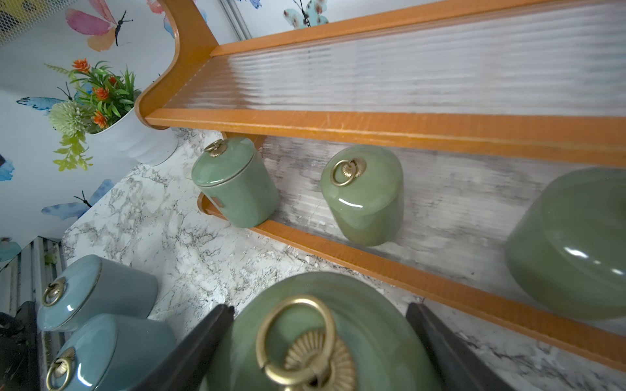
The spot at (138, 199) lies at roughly 46.6 cm from the camera.
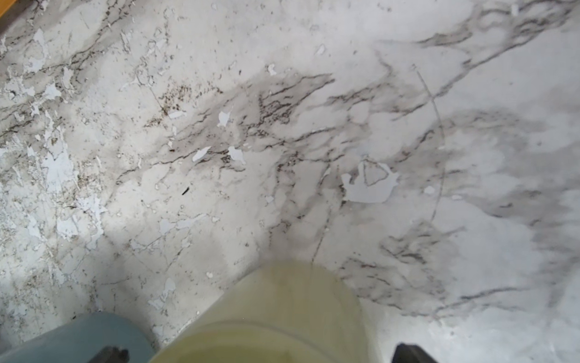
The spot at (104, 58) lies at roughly 17.8 cm from the camera.
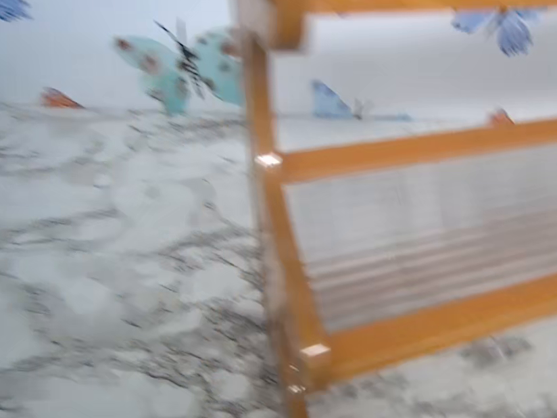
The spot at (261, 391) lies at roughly 35.5 cm from the camera.
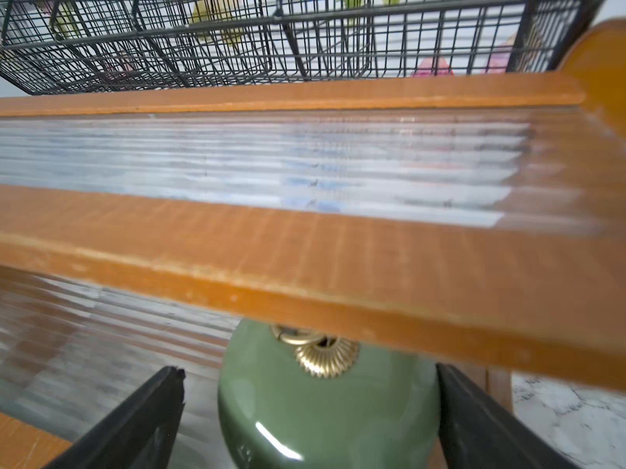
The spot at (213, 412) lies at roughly 28.5 cm from the camera.
